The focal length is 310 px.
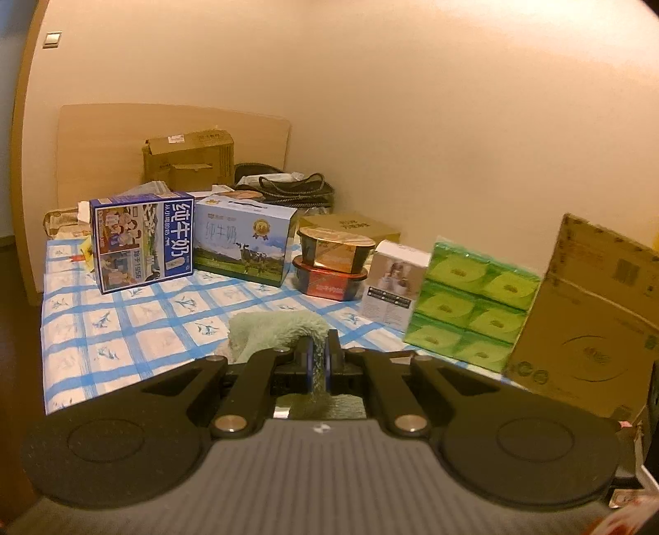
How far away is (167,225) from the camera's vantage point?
71.3 cm

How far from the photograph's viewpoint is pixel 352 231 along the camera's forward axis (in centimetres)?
124.8

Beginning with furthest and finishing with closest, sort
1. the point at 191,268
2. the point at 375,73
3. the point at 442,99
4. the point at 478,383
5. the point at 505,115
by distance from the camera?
1. the point at 375,73
2. the point at 442,99
3. the point at 505,115
4. the point at 191,268
5. the point at 478,383

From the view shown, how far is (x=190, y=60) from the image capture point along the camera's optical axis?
3.987 ft

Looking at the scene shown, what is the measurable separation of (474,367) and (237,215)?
71.1cm

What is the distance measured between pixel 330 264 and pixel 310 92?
1.30 metres

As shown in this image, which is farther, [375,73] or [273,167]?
[273,167]

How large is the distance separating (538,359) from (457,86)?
3.553 ft

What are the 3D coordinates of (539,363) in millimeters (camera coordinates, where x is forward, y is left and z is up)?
(534, -492, -231)

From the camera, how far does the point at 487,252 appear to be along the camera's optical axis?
1.11 metres

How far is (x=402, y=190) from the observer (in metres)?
1.34

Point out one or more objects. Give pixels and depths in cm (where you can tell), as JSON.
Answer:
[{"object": "cardboard carton", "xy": [592, 313]}, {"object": "blue-checked tablecloth", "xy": [123, 329], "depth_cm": 53.1}, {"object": "green towel", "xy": [272, 329]}]

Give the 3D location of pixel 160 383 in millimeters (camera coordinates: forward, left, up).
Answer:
(71, 44, -34)

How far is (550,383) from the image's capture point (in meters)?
0.51

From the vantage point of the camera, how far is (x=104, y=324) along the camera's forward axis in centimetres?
52.6

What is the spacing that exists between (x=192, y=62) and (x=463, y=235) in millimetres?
1545

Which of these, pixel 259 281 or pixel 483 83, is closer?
pixel 259 281

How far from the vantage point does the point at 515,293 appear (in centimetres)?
57.4
